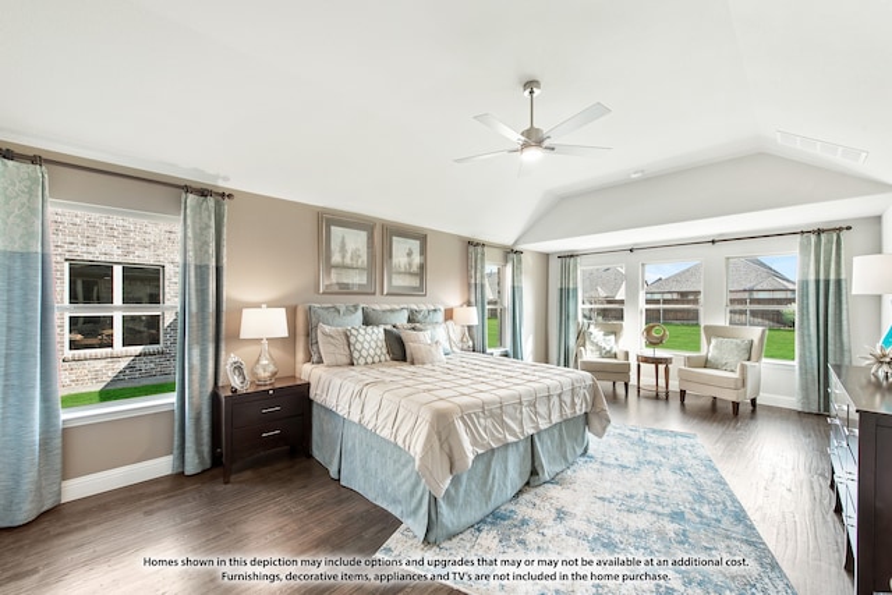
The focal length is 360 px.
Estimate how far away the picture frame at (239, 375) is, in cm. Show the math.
Edges: (231, 353), (241, 391)
Physical size ~ 31.4 cm
Size in pixels = sqrt((241 - 231)**2 + (391 - 353)**2) = 39 px
Depth = focal length * physical size / size in pixels = 360 * 31.4 / 39 = 289.8 cm
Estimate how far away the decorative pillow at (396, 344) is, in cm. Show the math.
Edges: (391, 327), (398, 361)
Physical size ~ 35.9 cm
Size in pixels = sqrt((398 - 391)**2 + (361 - 327)**2) = 35 px
Depth = focal length * physical size / size in pixels = 360 * 35.9 / 35 = 369.3 cm
